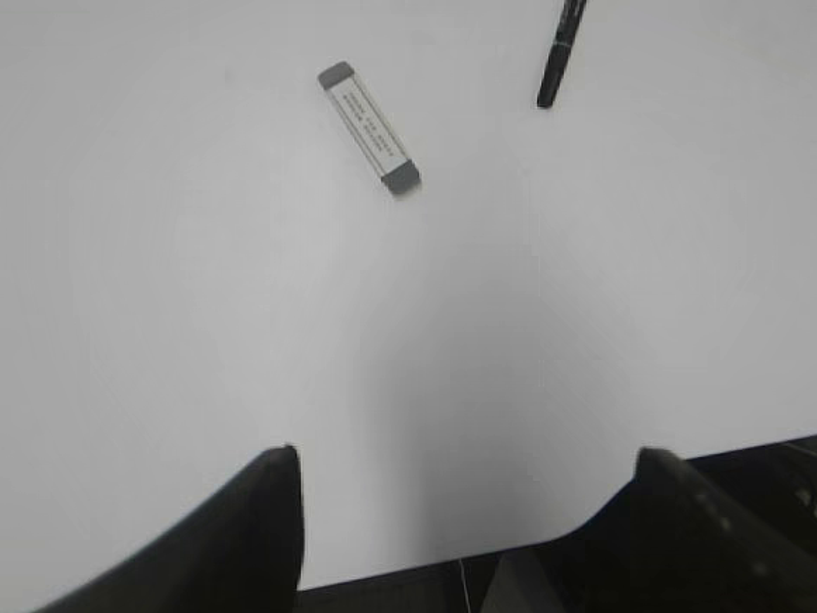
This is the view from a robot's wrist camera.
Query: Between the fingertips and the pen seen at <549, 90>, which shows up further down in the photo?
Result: the fingertips
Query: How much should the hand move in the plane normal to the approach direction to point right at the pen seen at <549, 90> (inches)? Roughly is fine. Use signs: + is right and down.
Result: (2, -2)
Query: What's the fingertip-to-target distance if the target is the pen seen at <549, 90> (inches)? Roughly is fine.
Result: 9
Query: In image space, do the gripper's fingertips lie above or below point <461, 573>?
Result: above
